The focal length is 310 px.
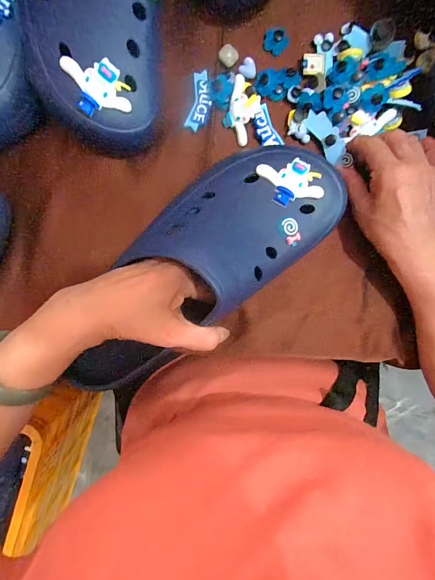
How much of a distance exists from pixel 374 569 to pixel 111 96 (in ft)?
1.19

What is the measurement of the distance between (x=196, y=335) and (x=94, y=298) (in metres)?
0.08

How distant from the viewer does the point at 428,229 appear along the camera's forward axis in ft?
0.89

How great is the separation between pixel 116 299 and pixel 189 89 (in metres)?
0.23

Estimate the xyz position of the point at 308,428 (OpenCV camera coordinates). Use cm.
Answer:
(7.1, 10.9, 24.1)

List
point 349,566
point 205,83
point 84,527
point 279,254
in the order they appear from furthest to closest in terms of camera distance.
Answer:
point 205,83
point 279,254
point 84,527
point 349,566

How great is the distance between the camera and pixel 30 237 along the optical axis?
31.5 centimetres

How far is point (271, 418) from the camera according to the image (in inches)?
9.98

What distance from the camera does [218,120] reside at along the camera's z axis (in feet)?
1.05

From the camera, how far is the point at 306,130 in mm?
320

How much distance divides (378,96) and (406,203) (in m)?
0.12

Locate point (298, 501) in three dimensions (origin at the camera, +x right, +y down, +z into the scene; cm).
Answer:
(4.9, 12.7, 18.6)

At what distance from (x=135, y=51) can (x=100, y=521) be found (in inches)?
13.89

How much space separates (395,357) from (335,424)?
4.85 inches

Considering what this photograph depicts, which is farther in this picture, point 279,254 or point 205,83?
point 205,83

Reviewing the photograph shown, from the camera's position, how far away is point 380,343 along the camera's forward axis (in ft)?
1.07

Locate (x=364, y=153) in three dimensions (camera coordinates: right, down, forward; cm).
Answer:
(13.8, -12.8, 28.8)

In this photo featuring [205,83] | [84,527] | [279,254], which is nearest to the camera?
[84,527]

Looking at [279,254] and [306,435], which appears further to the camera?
[279,254]

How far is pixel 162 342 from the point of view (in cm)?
23.3

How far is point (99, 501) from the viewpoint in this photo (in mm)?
210

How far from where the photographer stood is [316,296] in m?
0.33
